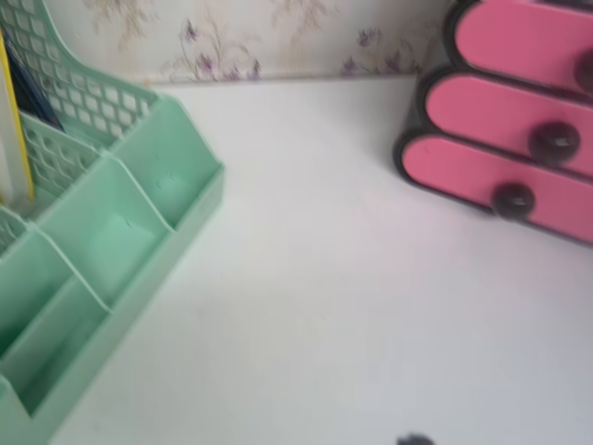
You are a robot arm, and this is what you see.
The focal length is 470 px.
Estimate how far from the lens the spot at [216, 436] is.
32.0 cm
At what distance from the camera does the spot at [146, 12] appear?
48.9 cm
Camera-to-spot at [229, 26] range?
53.1 cm
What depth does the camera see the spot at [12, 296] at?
28.4 cm
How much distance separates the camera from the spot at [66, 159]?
35.5 cm
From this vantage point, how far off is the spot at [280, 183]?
47.2 cm
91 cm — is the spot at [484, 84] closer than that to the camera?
yes
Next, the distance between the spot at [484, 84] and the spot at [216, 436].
30.7 cm
